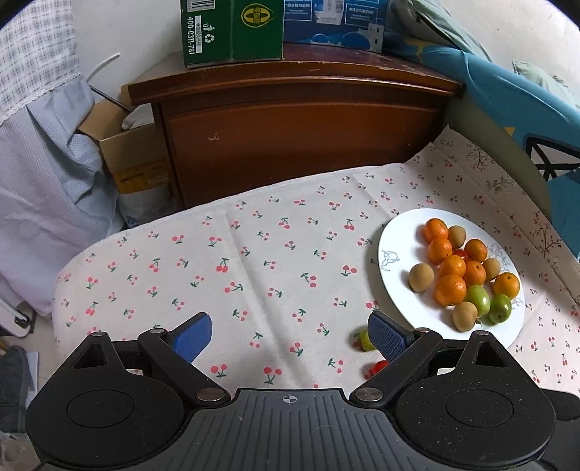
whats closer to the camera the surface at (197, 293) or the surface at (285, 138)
surface at (197, 293)
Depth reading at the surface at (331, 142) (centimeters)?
37.9
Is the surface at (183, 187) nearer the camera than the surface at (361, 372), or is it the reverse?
surface at (361, 372)
